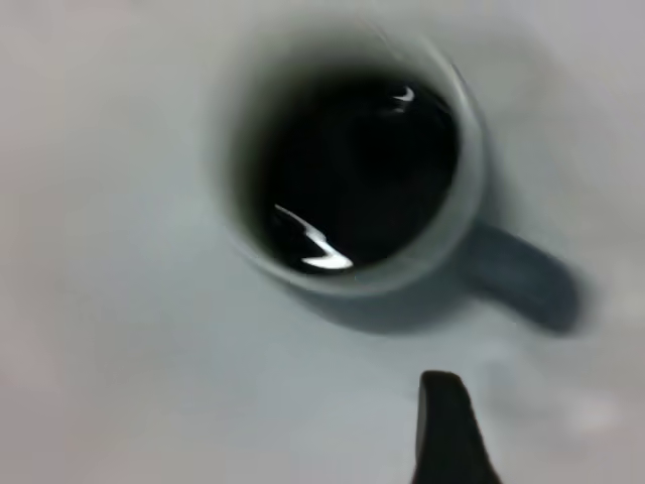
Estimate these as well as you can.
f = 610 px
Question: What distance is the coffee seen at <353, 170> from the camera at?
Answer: Around 0.28 meters.

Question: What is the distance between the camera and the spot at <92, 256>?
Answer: 0.31 meters, roughly.

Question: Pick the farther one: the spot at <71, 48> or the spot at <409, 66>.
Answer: The spot at <71, 48>, I'd say.

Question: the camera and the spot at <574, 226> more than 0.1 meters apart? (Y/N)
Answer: Y

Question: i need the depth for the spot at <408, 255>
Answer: 0.27 meters or so.

